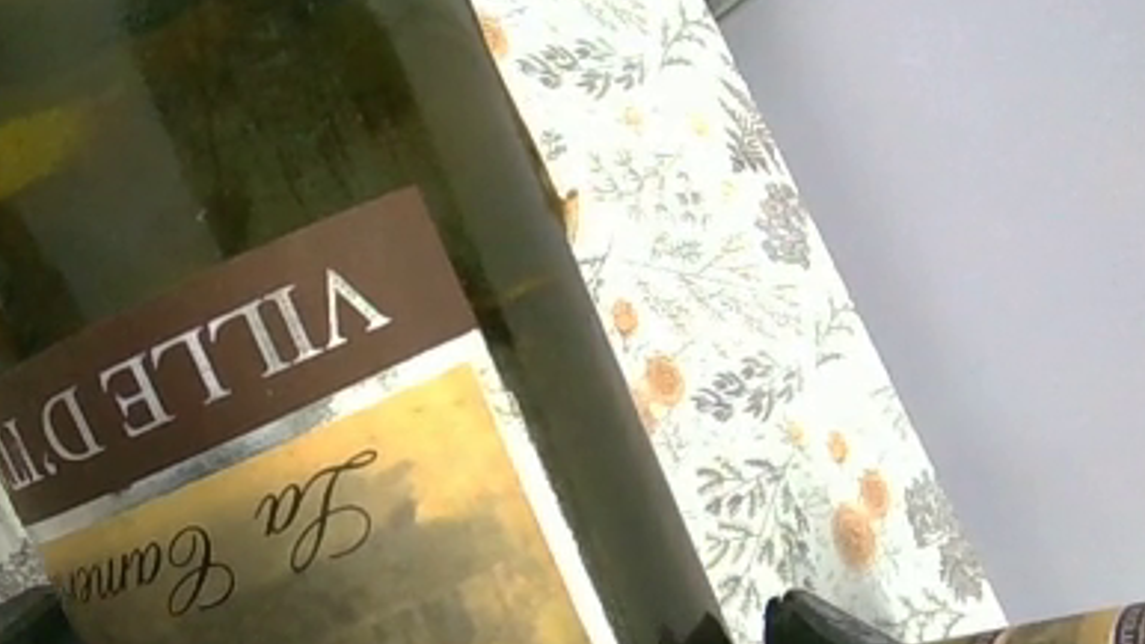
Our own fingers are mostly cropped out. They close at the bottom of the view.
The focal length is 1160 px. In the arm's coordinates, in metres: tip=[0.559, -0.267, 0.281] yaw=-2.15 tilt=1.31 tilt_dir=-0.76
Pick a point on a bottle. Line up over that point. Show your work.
Bottle: at (123, 10)
Going straight down, the gripper lands at: (413, 617)
Gap right in the image ≈ -0.057 m
Gap up in the image ≈ 0.040 m
Image right, in the arm's axes = (cos(yaw), sin(yaw)) = (cos(-2.15), sin(-2.15)) = (-0.547, -0.837)
Image up, in the arm's axes = (-sin(yaw), cos(yaw)) = (0.837, -0.547)
Move = gap right × image right + gap up × image up = -0.057 × (-0.547, -0.837) + 0.040 × (0.837, -0.547) = (0.065, 0.026) m
Target = tip + move = (0.559, -0.267) + (0.065, 0.026) = (0.624, -0.241) m
Distance to move = √(0.065² + 0.026²) = 0.070 m
Lined up before the move (within 0.02 m)? 0.070 ≥ 0.02, so no
